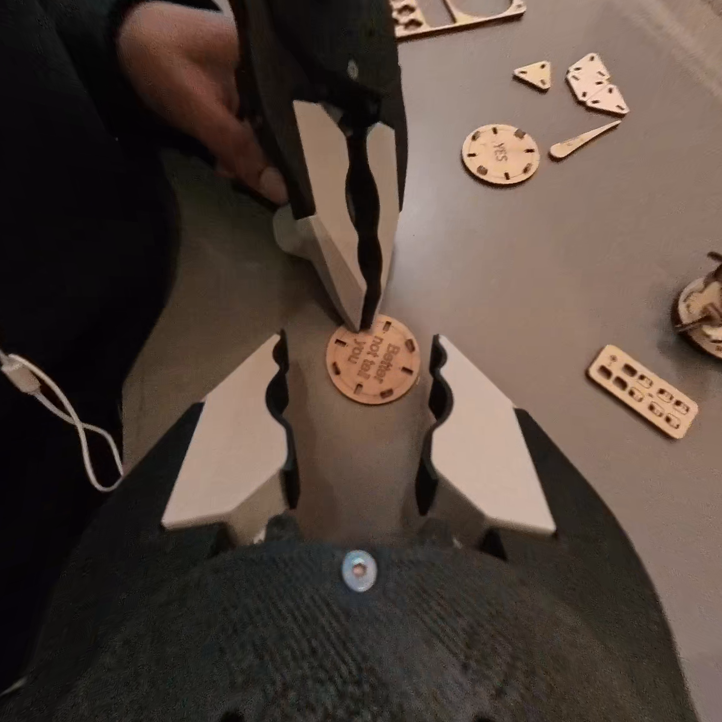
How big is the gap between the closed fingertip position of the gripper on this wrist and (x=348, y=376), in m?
0.029

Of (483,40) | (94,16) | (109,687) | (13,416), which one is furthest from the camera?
(483,40)

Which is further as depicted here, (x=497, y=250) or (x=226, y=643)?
(x=497, y=250)

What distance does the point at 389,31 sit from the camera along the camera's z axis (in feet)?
0.459

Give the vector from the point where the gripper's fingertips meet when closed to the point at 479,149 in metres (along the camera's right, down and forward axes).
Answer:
(0.083, -0.134, 0.059)

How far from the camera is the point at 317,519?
0.151 m

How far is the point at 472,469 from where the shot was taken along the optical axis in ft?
0.233

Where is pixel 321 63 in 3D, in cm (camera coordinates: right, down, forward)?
(-1.5, -11.5, 11.7)

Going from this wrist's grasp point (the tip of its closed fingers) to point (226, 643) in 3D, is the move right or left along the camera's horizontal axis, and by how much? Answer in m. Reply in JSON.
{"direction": "left", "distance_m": 0.019}

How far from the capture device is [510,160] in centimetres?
20.9

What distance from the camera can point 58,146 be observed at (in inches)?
5.15

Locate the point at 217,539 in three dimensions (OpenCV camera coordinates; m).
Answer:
(-0.027, 0.034, 0.058)

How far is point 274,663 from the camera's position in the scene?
0.133 ft

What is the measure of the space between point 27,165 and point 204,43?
3.71 inches

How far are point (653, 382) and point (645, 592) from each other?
162mm

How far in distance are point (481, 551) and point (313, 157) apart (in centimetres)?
14.6

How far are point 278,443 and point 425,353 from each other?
0.117 metres

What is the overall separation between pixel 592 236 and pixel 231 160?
217mm

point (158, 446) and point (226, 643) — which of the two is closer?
point (226, 643)

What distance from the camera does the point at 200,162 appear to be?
0.703 ft

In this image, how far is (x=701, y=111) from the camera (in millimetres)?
222

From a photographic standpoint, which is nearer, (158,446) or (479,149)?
(158,446)

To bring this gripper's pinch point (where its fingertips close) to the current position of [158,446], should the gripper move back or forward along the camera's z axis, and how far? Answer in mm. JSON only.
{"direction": "back", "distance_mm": 77}

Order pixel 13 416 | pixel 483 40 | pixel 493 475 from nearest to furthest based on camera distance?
pixel 493 475, pixel 13 416, pixel 483 40

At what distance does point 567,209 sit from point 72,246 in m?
0.279

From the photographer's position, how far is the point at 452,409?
0.089 m

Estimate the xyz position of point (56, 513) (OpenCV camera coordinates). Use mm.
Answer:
(-145, 73, 144)
